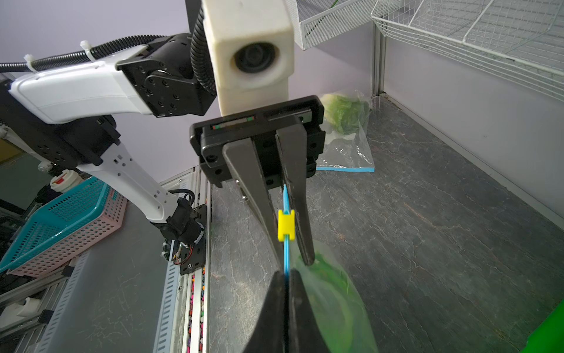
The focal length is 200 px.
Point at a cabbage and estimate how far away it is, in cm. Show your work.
Pixel: (347, 111)
Edge pixels: (339, 133), (346, 96)
Size in the image = sqrt((346 - 339)^2 + (133 - 96)^2) = 38 px
True size: about 12.2 cm
Distance from the camera = focal length * true size / size in the image = 200 * 12.2 / 38 = 64.2 cm
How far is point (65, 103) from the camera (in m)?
0.227
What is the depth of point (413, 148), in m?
0.554
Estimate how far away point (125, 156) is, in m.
0.378
